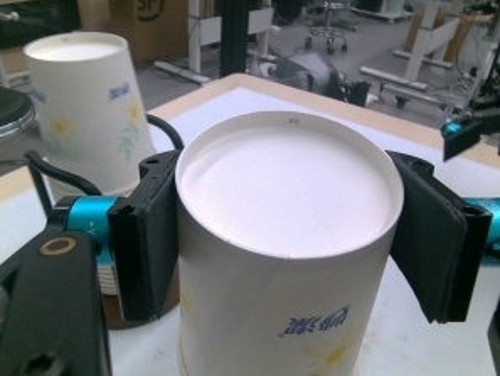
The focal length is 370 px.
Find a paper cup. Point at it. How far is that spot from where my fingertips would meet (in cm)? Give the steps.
Where the fingertips would meet: at (282, 193), depth ≈ 11.2 cm
Paper cup: at (290, 186), depth ≈ 9.3 cm
Forward = object depth − fingertip depth = 9.3 − 11.2 = -1.9 cm
Right of the fingertips ≈ 0.0 cm
Down from the fingertips ≈ -0.3 cm
Total distance = √(forward² + right² + down²) = √((-1.9)² + 0.0² + (-0.3)²) = 1.9 cm
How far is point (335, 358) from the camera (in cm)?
9.2
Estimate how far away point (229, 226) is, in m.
0.082
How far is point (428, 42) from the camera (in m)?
2.466
